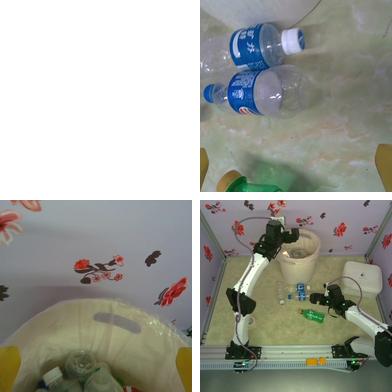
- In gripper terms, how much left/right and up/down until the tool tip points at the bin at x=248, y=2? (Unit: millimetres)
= 49 left, 82 up
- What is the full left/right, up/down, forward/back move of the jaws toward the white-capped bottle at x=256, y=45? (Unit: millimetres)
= 39 left, 35 up, 132 forward
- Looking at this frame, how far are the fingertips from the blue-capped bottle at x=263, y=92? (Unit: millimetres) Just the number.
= 94
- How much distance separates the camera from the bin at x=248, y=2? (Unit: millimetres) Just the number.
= 198
